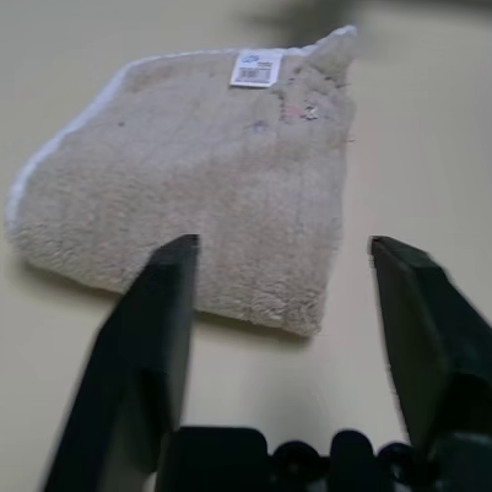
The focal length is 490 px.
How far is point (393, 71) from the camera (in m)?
0.372
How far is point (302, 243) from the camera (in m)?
0.203
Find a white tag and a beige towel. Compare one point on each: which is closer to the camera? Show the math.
White tag: at (257, 68), depth ≈ 27.8 cm
Beige towel: at (174, 153), depth ≈ 22.9 cm
Depths: 22.9 < 27.8
Closer: beige towel
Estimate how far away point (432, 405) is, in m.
0.076
